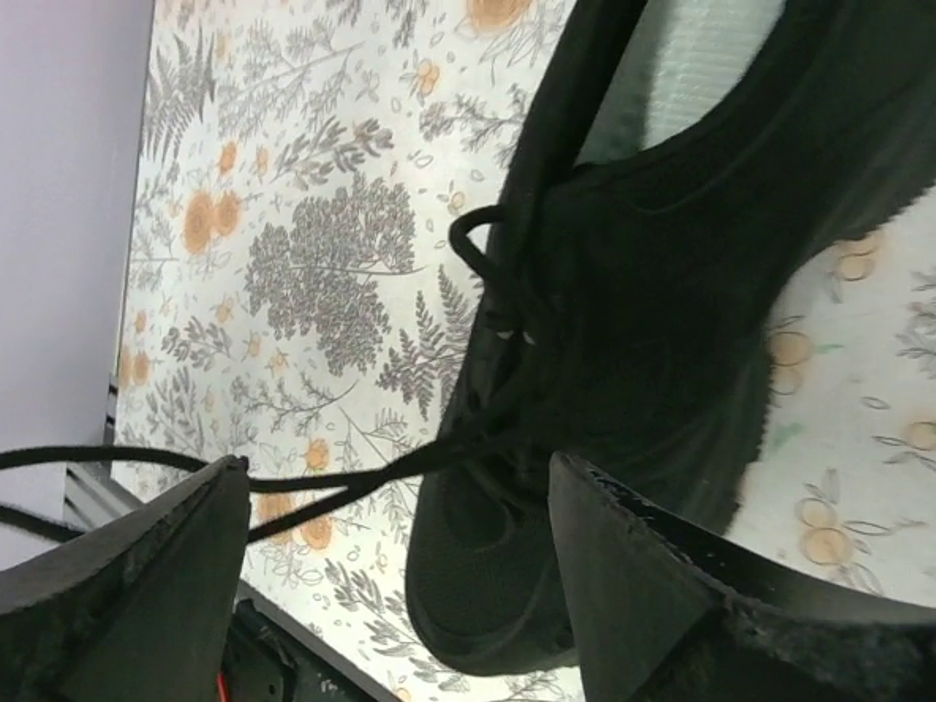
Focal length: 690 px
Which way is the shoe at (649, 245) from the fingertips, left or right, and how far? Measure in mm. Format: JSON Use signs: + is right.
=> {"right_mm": 55}
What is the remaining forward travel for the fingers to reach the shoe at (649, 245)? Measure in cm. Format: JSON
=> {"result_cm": 3.9}
